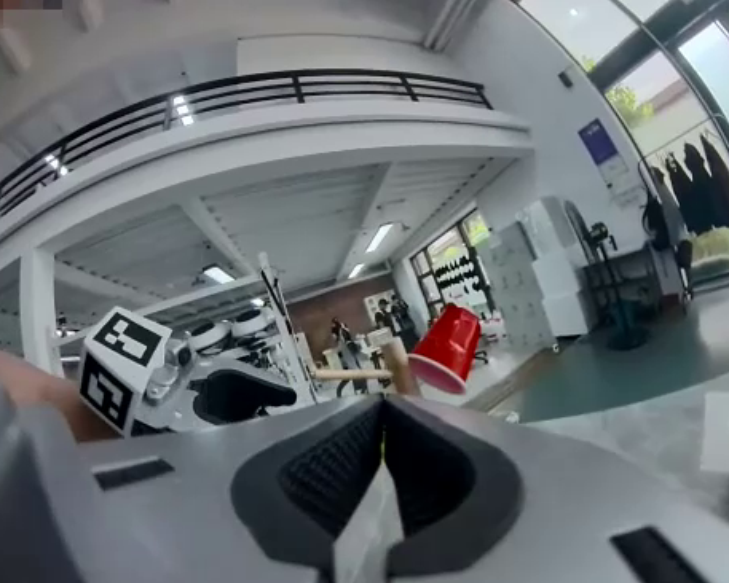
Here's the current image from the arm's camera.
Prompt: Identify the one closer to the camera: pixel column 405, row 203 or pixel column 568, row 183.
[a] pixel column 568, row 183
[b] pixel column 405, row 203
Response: [a] pixel column 568, row 183

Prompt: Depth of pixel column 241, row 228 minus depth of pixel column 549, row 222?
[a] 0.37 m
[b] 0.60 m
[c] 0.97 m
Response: [b] 0.60 m

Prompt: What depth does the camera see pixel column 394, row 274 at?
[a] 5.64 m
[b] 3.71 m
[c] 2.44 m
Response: [a] 5.64 m

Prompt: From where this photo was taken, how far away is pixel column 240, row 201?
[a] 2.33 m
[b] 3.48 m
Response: [a] 2.33 m

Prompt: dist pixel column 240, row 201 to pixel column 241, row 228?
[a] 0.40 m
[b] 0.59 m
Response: [b] 0.59 m

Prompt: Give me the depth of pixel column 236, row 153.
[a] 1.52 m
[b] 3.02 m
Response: [a] 1.52 m

